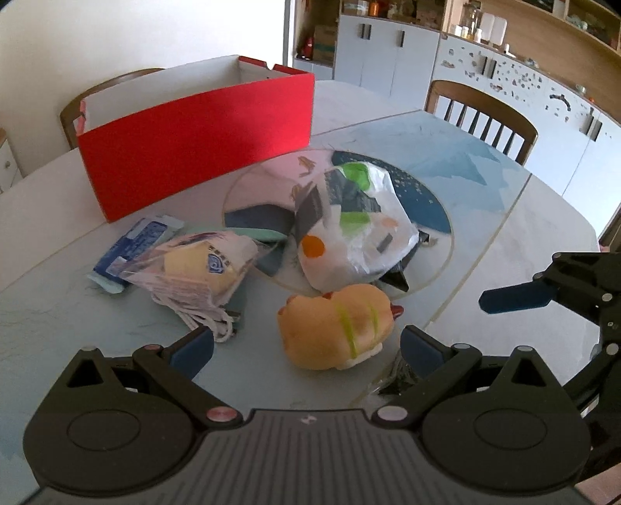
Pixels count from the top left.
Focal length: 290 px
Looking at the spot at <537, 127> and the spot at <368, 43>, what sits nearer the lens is the spot at <537, 127>.
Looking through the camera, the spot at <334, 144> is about forty centimetres away.
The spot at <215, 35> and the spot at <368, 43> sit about one hundred sixty-four centimetres from each other.
